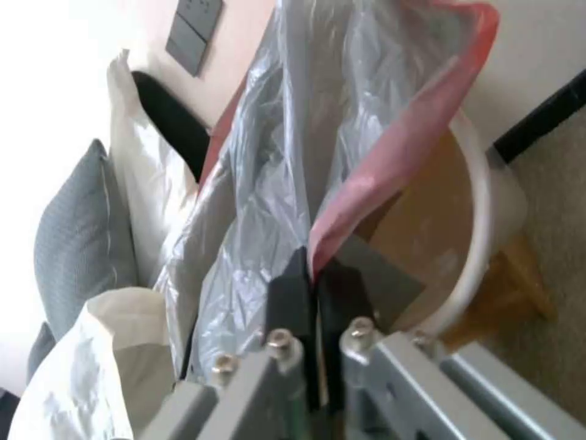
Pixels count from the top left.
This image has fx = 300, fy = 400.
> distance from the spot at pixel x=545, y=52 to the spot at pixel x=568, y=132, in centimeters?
14.4 cm
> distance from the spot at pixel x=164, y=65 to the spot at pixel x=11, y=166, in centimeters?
88.0 cm
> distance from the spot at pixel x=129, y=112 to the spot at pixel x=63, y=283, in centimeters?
34.5 cm
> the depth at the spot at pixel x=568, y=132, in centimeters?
61.7 cm
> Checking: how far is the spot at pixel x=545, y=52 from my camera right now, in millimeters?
573 mm
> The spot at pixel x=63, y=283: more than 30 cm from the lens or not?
yes
